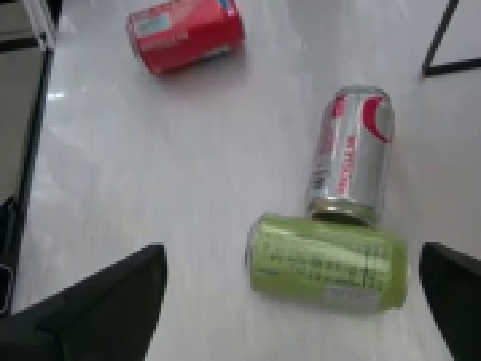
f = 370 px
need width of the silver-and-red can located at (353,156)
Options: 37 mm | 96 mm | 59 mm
59 mm

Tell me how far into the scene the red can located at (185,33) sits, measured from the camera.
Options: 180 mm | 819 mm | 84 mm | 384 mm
384 mm

